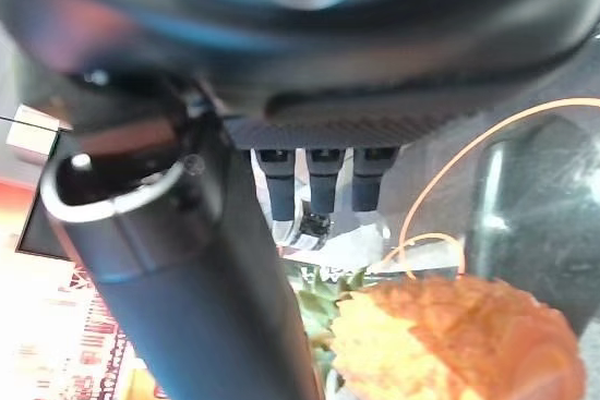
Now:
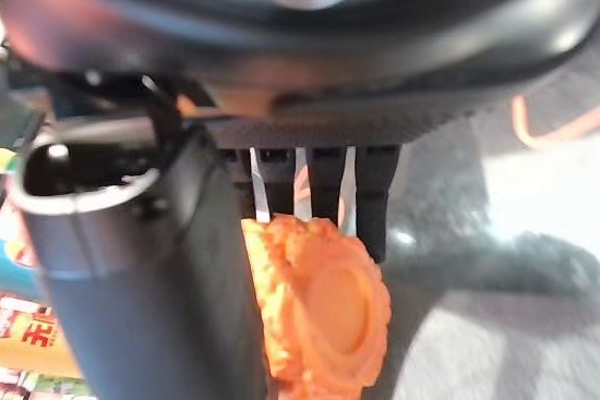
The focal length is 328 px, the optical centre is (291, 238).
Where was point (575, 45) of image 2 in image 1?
on the gripper
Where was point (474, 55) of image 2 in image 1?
on the gripper
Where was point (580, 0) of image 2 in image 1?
on the gripper
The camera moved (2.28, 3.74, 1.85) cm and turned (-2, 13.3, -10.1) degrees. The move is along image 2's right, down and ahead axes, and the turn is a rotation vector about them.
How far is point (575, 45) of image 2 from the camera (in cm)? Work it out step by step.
Same point in image 1: it moves with the camera, so can't triangulate
Depth by eye ≈ 5.0 cm
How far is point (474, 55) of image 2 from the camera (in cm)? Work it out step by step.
Same point in image 1: it moves with the camera, so can't triangulate
Depth by eye ≈ 4.8 cm
